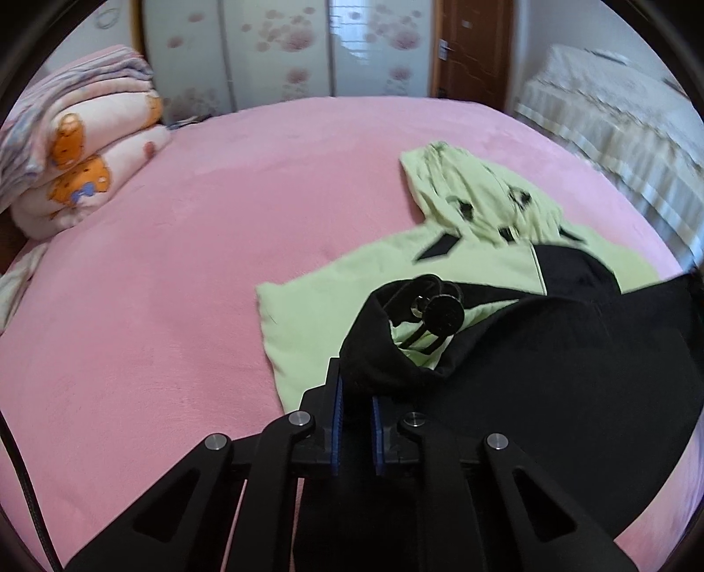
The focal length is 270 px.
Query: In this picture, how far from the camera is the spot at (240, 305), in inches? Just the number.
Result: 9.9
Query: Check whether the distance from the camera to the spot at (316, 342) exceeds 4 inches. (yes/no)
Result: yes
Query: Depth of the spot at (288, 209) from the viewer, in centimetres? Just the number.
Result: 36.0
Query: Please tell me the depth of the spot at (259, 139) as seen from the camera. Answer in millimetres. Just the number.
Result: 633
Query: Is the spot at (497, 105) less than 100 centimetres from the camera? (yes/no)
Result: no
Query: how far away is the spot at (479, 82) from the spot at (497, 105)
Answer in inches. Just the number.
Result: 13.8
